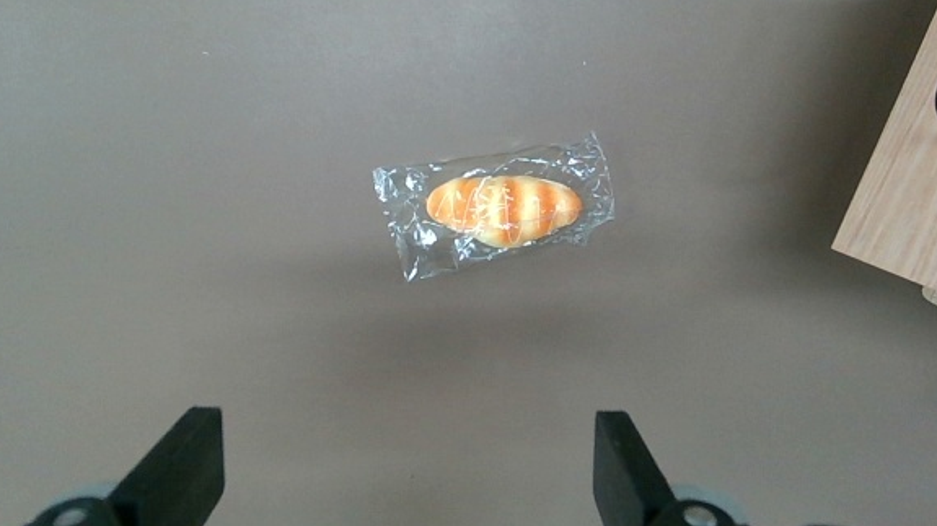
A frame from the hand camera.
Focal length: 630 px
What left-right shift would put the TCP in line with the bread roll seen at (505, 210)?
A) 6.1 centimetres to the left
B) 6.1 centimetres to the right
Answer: B) 6.1 centimetres to the right
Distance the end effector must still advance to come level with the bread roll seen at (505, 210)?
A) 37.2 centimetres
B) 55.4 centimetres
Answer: A) 37.2 centimetres
